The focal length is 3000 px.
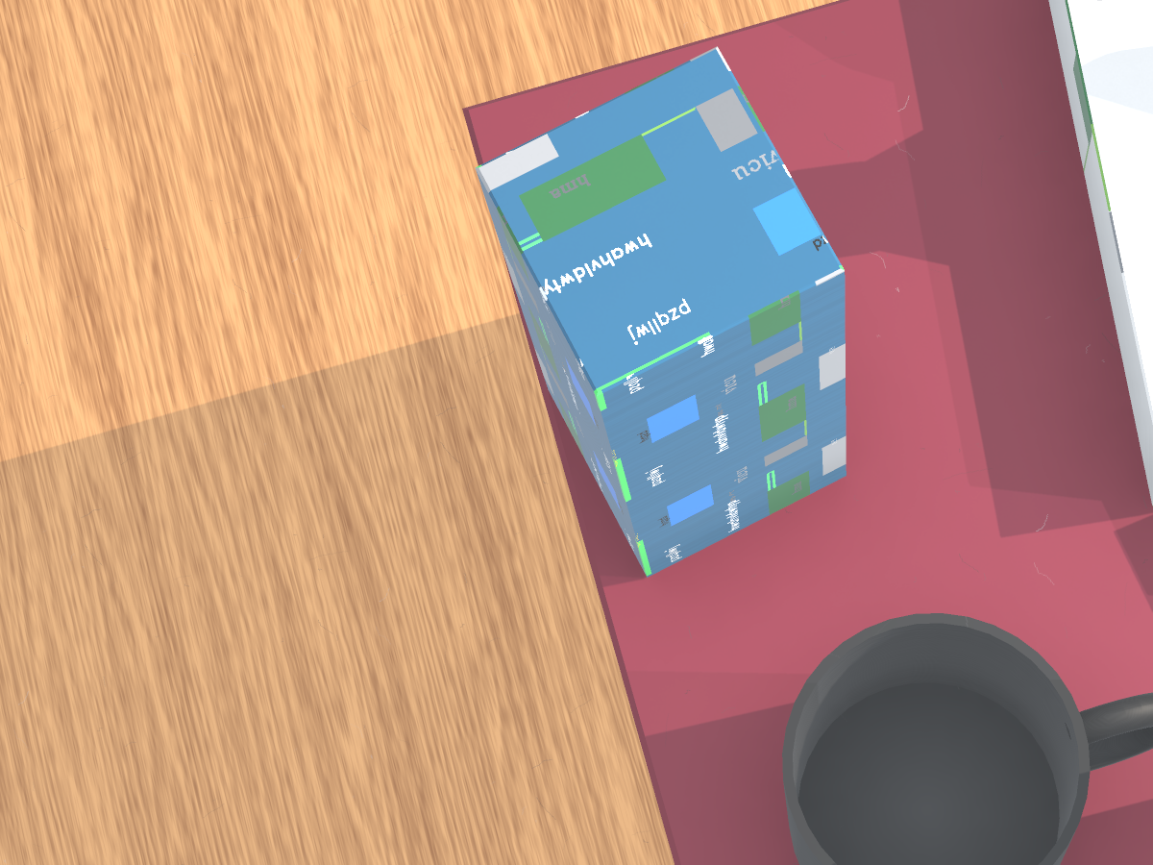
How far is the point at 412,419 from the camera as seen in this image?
1801 millimetres

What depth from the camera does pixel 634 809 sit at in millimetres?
1723

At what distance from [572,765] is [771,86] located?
0.78 m

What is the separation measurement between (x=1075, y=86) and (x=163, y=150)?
977 millimetres

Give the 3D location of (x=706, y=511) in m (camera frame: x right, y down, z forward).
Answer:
(0.041, 0.025, 0.935)

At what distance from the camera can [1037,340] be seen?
3.230 ft

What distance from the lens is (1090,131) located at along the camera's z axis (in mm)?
969

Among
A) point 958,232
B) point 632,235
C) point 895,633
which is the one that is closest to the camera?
point 632,235

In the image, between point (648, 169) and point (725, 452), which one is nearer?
point (648, 169)

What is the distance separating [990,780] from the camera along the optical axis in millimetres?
941

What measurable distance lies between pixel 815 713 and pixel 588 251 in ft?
0.61

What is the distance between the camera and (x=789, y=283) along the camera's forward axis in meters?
0.78

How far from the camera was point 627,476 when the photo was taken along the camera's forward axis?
85.9 centimetres

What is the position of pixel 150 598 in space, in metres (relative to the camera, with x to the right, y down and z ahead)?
(-0.254, 0.099, 1.784)

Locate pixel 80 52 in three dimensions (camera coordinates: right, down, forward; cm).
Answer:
(-31.3, -24.0, 188.9)

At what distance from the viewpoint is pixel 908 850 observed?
0.94 meters

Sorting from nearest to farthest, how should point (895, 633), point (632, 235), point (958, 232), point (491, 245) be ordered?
point (632, 235)
point (895, 633)
point (958, 232)
point (491, 245)

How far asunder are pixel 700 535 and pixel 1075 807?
0.17m

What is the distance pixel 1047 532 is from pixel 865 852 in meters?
0.12

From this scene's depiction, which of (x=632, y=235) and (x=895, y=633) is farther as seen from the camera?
(x=895, y=633)

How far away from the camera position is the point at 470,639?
69.28 inches

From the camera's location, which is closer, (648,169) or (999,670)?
(648,169)

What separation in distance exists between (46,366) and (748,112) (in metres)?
1.10
